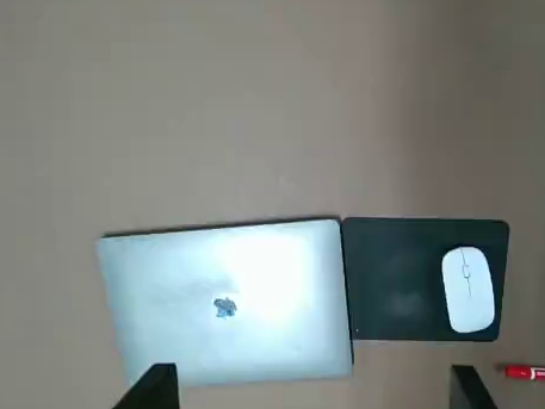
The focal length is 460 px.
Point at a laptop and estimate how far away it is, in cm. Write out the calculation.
Location: (240, 304)
Endpoints: (113, 315), (345, 296)
Size in the image = √((345 - 113)² + (315 - 296)²) = 233 px
True size ≈ 30.4 cm
Depth = focal length · true size / size in the image = 460 · 30.4 / 233 = 60.0 cm
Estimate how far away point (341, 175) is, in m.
0.564
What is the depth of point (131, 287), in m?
0.591
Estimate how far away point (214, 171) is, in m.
0.564
